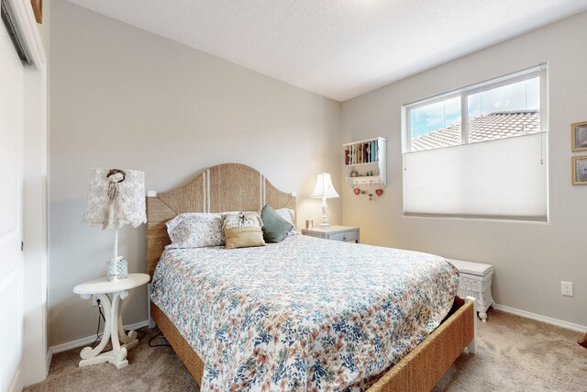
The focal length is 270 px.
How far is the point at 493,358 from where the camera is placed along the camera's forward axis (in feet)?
6.26

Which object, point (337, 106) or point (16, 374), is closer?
point (16, 374)

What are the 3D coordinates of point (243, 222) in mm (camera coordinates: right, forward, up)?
(-461, 2502, -245)

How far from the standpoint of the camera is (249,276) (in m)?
1.53

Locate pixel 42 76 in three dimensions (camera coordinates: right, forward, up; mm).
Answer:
(-1624, 1756, 772)

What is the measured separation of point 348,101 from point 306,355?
12.9 ft

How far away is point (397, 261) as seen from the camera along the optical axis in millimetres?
1827

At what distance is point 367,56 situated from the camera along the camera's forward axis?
2.93m

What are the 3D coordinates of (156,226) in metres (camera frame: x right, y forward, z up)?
(-1.23, 2.43, -0.27)

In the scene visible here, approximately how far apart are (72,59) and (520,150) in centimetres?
399

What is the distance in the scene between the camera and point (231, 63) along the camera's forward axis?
3057 mm

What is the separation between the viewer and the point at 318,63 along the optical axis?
310 centimetres

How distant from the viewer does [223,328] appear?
122cm

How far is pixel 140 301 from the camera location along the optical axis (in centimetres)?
245

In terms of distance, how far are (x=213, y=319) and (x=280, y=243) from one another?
132cm

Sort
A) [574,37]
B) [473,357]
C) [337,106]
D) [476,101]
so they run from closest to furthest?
[473,357], [574,37], [476,101], [337,106]

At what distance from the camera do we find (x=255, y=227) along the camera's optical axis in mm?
2535

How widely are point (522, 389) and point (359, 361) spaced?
1287 millimetres

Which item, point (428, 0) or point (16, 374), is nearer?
point (16, 374)

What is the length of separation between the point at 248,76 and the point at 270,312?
2.86m

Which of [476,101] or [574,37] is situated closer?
[574,37]

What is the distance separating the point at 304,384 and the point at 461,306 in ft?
5.04

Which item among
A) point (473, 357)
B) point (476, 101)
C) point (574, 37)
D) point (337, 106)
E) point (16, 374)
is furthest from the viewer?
point (337, 106)
